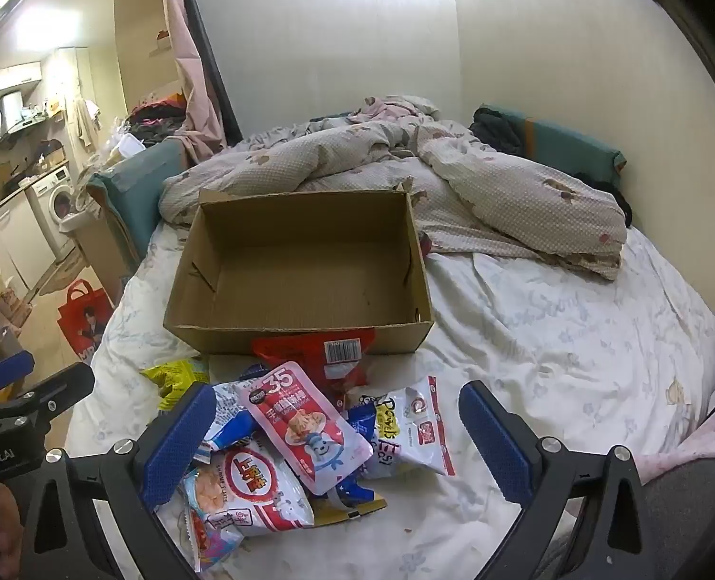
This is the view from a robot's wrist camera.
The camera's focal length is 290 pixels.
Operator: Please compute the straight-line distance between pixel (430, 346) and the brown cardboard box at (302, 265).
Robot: 21.2 cm
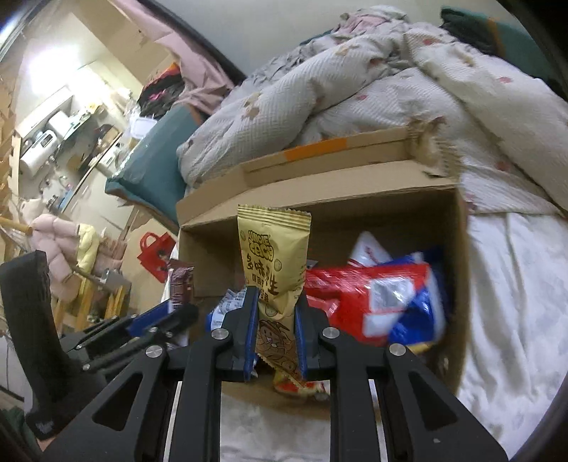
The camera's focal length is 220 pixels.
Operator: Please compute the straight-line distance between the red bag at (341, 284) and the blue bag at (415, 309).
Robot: 7.4 cm
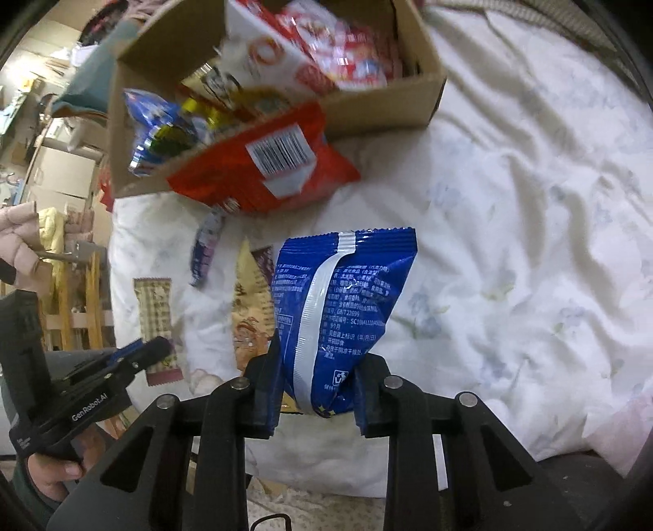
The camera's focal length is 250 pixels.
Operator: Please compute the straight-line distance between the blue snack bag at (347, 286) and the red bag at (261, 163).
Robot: 8.1 cm
